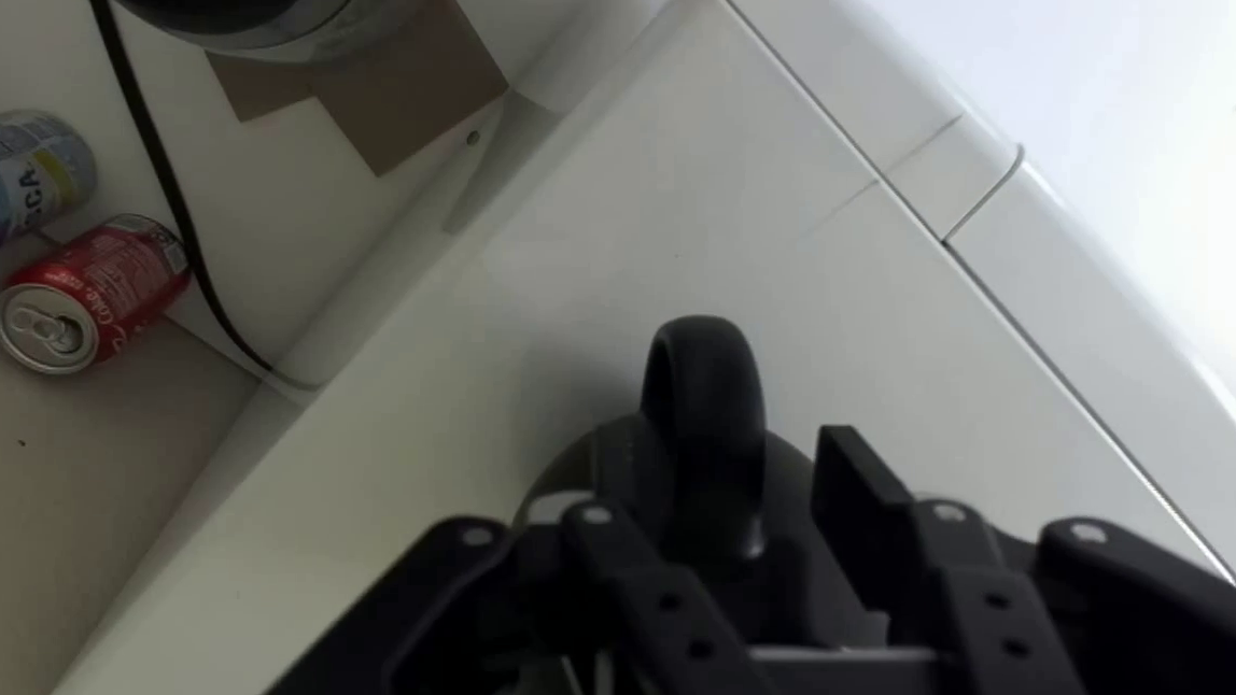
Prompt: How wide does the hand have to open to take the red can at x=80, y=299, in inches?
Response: 2.6 inches

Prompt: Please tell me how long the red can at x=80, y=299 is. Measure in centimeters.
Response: 12.4 centimeters

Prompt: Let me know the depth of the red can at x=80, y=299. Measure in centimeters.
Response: 43.2 centimeters

